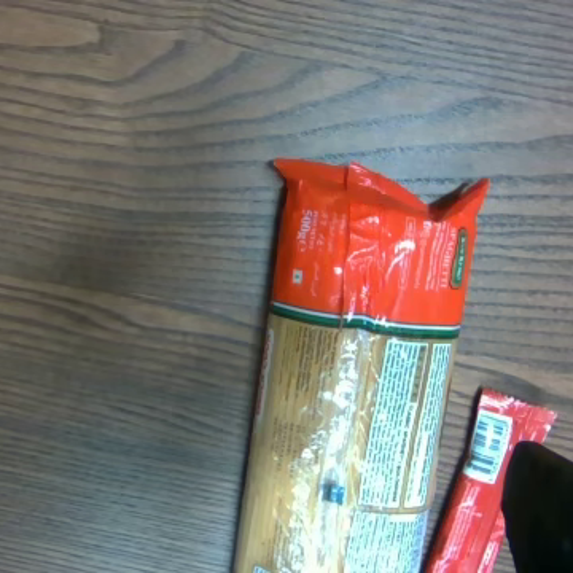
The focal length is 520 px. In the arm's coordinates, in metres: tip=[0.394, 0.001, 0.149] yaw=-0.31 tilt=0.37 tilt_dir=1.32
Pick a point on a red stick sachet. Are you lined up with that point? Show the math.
Red stick sachet: pixel (514, 422)
Where the gripper would land: (231, 329)
Error right in the image ≈ 0.134 m
Error up in the image ≈ -0.041 m
Image right, in the arm's axes = (cos(yaw), sin(yaw)) = (cos(-0.31), sin(-0.31)) = (0.952, -0.305)
Image up, in the arm's axes = (-sin(yaw), cos(yaw)) = (0.305, 0.952)
Move = error right × image right + error up × image up = 0.134 × (0.952, -0.305) + (-0.041) × (0.305, 0.952) = (0.115, -0.080) m
Goal = tip + move = (0.394, 0.001) + (0.115, -0.080) = (0.509, -0.079) m
Distance to move = √(0.115² + (-0.080)²) = 0.140 m
Lined up (within 0.02 m)? 0.140 ≥ 0.02, so no
